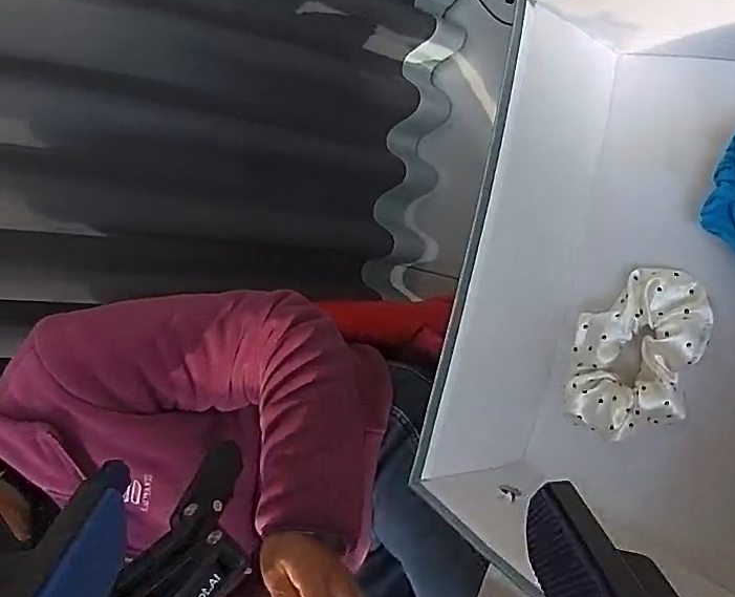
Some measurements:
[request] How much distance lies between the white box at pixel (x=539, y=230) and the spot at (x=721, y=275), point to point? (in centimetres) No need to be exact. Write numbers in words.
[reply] Eleven centimetres.
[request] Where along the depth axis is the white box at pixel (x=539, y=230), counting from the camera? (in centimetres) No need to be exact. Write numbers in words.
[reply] Thirty-six centimetres.
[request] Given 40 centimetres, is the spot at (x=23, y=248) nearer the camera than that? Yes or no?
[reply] No.
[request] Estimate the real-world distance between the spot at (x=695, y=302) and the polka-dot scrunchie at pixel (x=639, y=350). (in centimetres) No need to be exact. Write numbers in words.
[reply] Four centimetres.
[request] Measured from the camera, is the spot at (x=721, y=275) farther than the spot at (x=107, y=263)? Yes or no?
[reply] No.
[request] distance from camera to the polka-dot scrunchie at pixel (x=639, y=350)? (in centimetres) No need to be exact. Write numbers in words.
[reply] Thirty-three centimetres.
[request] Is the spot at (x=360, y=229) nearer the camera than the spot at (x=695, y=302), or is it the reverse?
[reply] The spot at (x=695, y=302).
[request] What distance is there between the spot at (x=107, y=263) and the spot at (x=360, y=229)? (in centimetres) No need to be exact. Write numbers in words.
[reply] Fifty centimetres.
